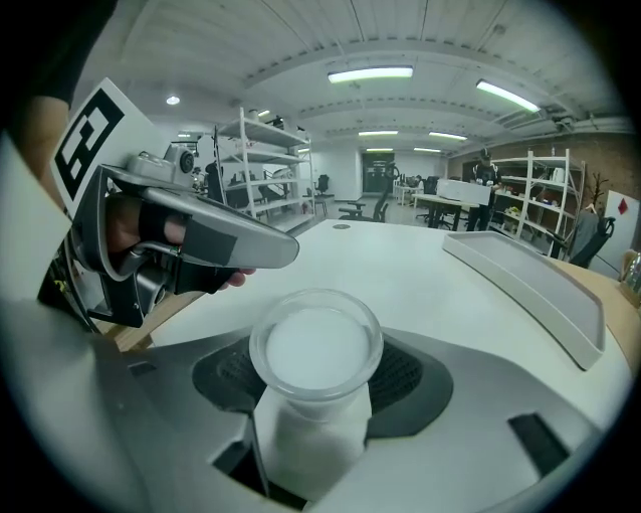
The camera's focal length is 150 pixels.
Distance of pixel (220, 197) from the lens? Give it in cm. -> Looks like 199.3 centimeters.
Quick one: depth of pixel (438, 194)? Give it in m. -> That's 1.819 meters.
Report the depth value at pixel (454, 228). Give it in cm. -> Approximately 178.8 centimeters.
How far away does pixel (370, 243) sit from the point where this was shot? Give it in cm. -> The depth is 35.7 centimeters.
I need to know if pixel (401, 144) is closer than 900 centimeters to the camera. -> yes
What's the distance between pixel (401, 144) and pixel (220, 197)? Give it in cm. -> They're about 645.0 centimeters apart.
